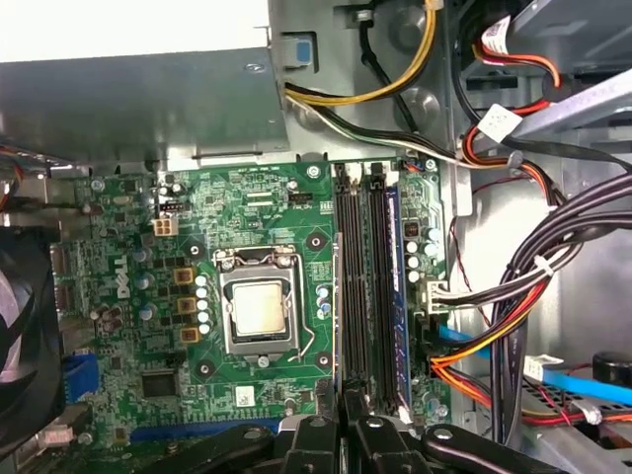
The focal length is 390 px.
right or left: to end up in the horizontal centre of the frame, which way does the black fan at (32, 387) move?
Right

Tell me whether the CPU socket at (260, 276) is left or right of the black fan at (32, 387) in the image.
Right

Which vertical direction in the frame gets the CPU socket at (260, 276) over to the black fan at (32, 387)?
Down

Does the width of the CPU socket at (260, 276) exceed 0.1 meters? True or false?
False

